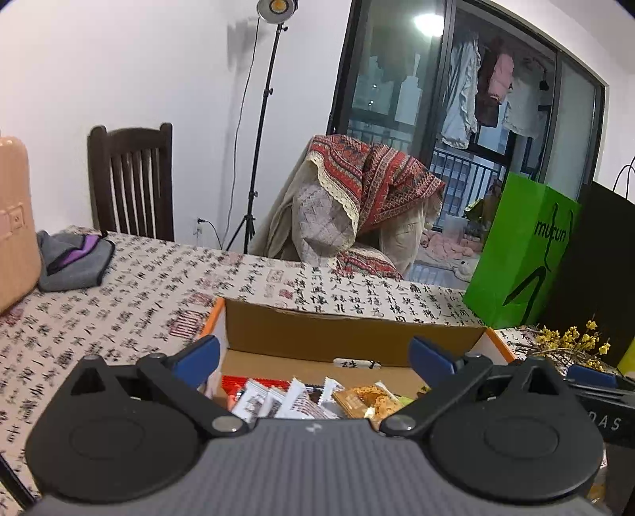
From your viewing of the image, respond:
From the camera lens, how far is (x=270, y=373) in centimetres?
30.6

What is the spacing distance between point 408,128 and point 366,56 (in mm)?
568

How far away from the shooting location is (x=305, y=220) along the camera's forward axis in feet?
3.278

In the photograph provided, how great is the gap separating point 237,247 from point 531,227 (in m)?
1.562

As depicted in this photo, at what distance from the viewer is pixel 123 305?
347 mm

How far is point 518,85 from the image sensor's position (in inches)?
77.60

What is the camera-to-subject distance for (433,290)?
22.17 inches

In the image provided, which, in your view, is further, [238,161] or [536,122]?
[536,122]

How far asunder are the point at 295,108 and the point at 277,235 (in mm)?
829

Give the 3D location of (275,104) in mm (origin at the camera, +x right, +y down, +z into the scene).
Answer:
(-215, -865, 1430)

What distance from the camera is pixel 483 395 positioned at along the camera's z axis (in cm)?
8.3

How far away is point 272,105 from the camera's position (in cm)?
142.8

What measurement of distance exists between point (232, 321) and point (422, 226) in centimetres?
100.3

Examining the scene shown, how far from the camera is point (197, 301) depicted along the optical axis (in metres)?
0.397

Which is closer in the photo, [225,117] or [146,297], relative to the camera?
[146,297]

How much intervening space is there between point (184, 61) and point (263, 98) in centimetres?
55.0

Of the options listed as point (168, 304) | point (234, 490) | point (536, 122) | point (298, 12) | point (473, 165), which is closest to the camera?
point (234, 490)

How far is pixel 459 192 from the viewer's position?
3415 millimetres

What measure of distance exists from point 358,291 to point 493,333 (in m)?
0.250

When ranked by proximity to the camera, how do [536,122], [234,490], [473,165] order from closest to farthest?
[234,490]
[536,122]
[473,165]

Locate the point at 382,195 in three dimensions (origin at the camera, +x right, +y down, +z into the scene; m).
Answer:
(0.230, -0.233, 0.972)

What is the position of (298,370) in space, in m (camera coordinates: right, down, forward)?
(-0.019, 0.119, 0.318)

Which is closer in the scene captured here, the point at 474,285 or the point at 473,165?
the point at 474,285
